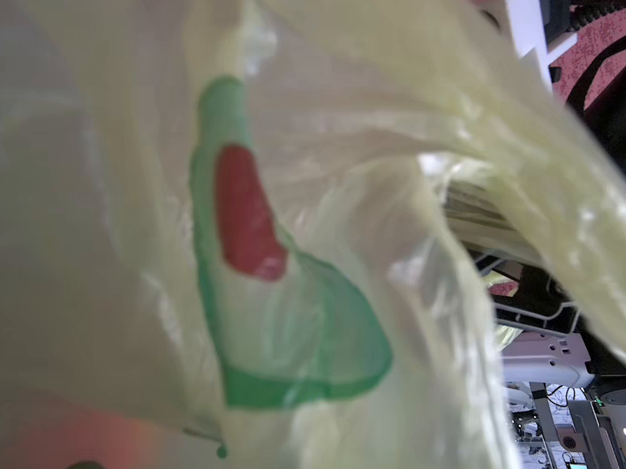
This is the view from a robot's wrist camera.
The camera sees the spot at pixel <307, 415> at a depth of 6.9 cm.
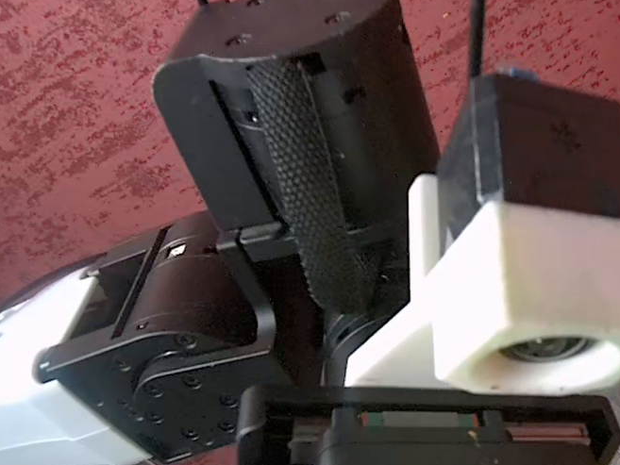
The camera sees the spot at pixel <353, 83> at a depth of 18.0 cm.
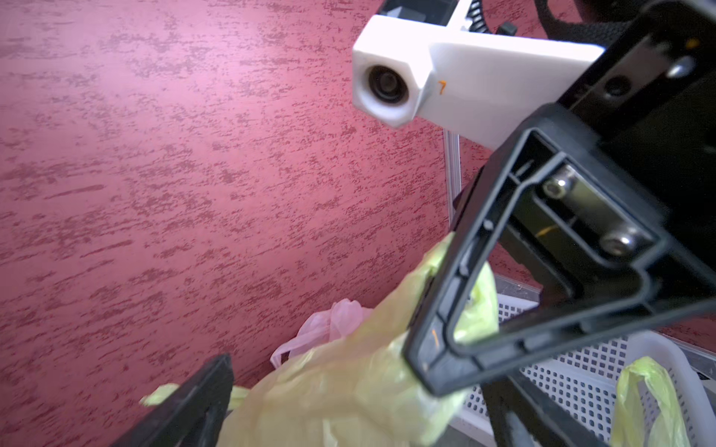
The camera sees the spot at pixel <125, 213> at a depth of 39.5 cm.
